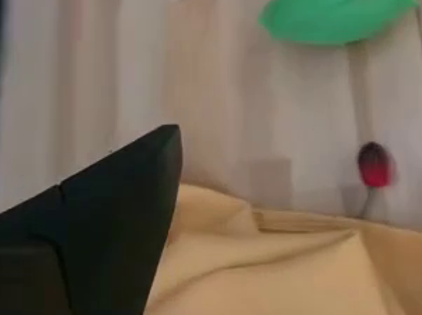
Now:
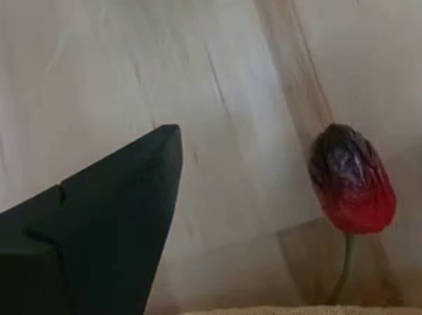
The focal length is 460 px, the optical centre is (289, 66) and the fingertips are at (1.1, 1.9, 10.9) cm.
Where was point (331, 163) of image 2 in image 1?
[365, 156]
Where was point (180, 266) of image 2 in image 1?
[298, 195]
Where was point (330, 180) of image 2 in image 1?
[363, 162]
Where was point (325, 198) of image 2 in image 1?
[362, 171]
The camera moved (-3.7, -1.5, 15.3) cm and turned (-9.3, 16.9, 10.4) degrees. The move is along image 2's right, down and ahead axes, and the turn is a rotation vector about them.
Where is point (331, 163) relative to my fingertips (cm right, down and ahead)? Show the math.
Match in image 1: (365, 156)
Lens distortion: small
Without the rotation = (365, 156) rotated by (9.3, -16.9, -10.4) degrees = (237, 77)
Parallax in x = 237 − 331 = -94 px
Pixels from centre = 237 − 289 = -52 px
Depth = (focal length × move right − pixels from centre × move ahead) / parallax = (460 × (-3.7) − (-52) × 15.3) / (-94) = (-1702 − (-795.6)) / (-94) = -906.4 / (-94) = 9.6 cm
Right of the camera = (x − centre x) × depth / focal length = (331 − 289) × 9.6 / 460 = 0.9 cm
Down from the camera = (y − centre y) × depth / focal length = (163 − 66) × 9.6 / 460 = 2.0 cm
From the fingertips = (right, down, depth) − fingertips = (0.9, 2.0, 9.6) − (1.1, 1.9, 10.9) = (-0.2, 0.1, -1.3) cm
Would closing now pinch that exact spot? yes
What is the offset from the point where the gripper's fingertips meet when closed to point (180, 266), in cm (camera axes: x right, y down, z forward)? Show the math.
Match in image 1: (298, 195)
Lens distortion: small
Without the rotation = (298, 195) rotated by (9.3, -16.9, -10.4) degrees = (178, 129)
Parallax in y = 129 − 266 = -137 px
Pixels from centre = 129 − 66 = 63 px
Depth = (focal length × move down − pixels from centre × move ahead) / parallax = (460 × (-1.5) − 63 × 15.3) / (-137) = (-690 − 963.9) / (-137) = -1653.9 / (-137) = 12.1 cm
Right of the camera = (x − centre x) × depth / focal length = (180 − 289) × 12.1 / 460 = -2.9 cm
Down from the camera = (y − centre y) × depth / focal length = (266 − 66) × 12.1 / 460 = 5.3 cm
From the fingertips = (right, down, depth) − fingertips = (-2.9, 5.3, 12.1) − (1.1, 1.9, 10.9) = (-4.0, 3.4, 1.2) cm
Would closing now pinch that exact spot? no
